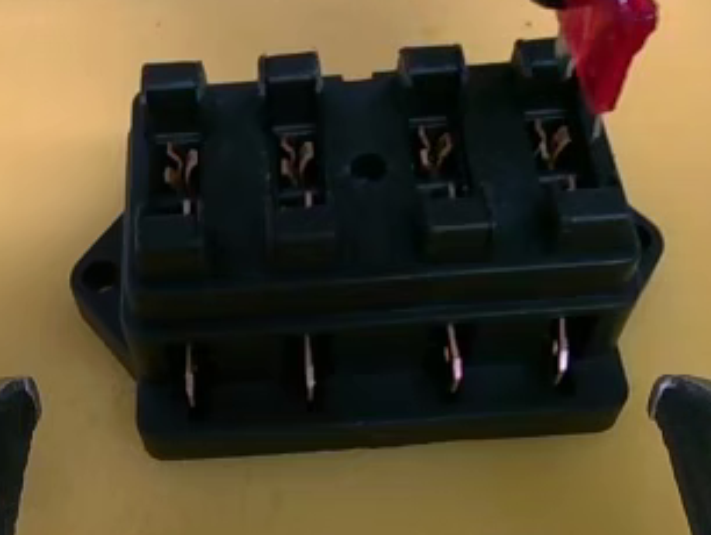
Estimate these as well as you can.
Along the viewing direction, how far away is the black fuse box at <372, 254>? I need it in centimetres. ~11.4 centimetres
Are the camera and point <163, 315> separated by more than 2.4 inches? Yes
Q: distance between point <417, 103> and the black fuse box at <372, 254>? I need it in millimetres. ~23 millimetres
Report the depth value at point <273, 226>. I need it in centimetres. ~11.1 centimetres
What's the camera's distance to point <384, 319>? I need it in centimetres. ~11.6 centimetres
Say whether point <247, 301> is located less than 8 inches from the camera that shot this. Yes
